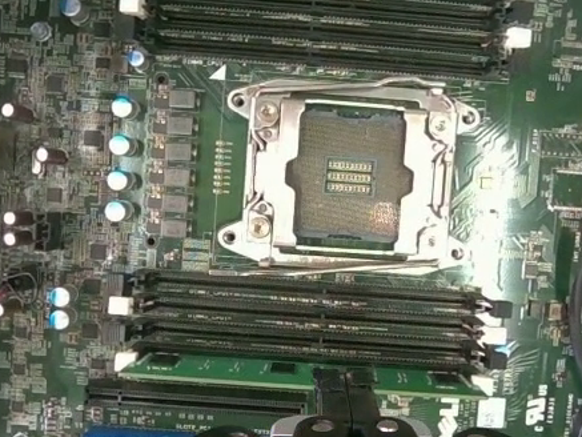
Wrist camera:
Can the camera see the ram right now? Yep
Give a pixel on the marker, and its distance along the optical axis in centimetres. No marker in this image
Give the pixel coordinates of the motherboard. (x=562, y=204)
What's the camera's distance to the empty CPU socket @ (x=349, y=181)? 21.3 centimeters
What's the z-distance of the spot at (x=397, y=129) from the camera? 21.1 centimeters
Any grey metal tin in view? Nope
